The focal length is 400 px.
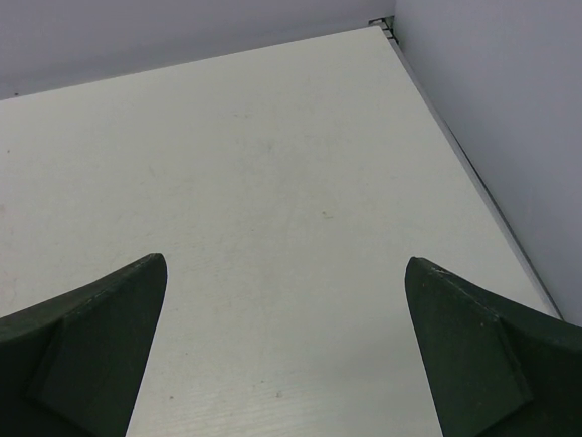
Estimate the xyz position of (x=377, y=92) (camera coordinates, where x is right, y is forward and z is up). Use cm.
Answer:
(12.8, 58.4, 18.7)

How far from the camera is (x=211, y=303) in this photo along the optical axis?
41.9cm

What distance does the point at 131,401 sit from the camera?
0.118 m

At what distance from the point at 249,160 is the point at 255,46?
0.945 feet

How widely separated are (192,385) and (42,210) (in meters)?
0.321

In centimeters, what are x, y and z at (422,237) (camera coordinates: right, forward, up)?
(14.6, 43.9, -2.1)

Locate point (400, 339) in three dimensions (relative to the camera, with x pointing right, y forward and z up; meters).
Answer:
(0.105, 0.379, -0.115)

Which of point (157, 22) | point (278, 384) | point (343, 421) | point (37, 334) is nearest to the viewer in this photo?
point (37, 334)

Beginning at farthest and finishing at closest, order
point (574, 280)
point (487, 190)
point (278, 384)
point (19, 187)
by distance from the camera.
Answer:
point (19, 187), point (487, 190), point (574, 280), point (278, 384)

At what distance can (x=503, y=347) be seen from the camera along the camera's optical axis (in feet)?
0.266

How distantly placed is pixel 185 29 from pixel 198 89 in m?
0.141

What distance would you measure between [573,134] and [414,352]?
250mm

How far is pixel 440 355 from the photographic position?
114 millimetres

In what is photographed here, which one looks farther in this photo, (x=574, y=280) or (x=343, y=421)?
(x=574, y=280)

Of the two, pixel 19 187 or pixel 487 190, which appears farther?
pixel 19 187

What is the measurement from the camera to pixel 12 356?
0.067 m

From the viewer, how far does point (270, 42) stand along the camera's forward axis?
70.4 centimetres

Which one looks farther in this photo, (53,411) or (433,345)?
(433,345)

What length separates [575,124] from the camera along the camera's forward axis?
356 mm

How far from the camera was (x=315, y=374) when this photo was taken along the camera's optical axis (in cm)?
36.9

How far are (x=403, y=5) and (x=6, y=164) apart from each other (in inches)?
27.12

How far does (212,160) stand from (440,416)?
470 millimetres

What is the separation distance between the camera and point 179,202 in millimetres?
501
